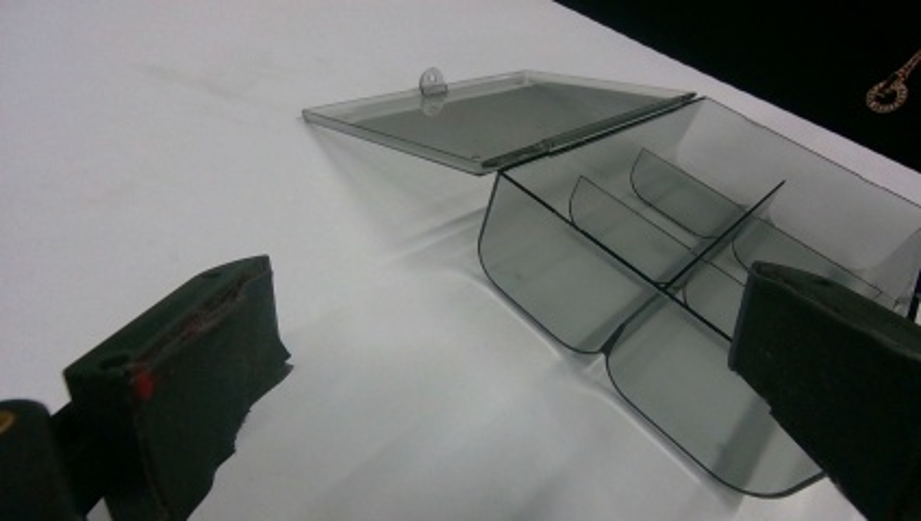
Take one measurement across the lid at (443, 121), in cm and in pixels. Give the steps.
Actual span ~ 15.0 cm
Edges: (307, 119), (617, 125)
Span in pixels = sqrt((617 - 307)**2 + (125 - 119)**2) = 310 px
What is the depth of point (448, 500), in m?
0.121
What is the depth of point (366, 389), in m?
0.139
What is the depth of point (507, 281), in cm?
17.4
